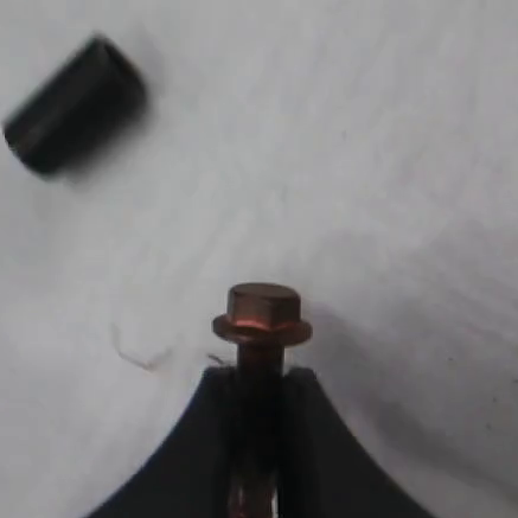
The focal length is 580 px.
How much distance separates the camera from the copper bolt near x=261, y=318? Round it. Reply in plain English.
It's roughly 10 cm from the lens.
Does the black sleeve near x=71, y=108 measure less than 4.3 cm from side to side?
Yep.
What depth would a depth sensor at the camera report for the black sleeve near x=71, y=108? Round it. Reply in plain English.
Roughly 13 cm from the viewpoint.
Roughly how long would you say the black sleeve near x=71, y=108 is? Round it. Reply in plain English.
4 cm or so.
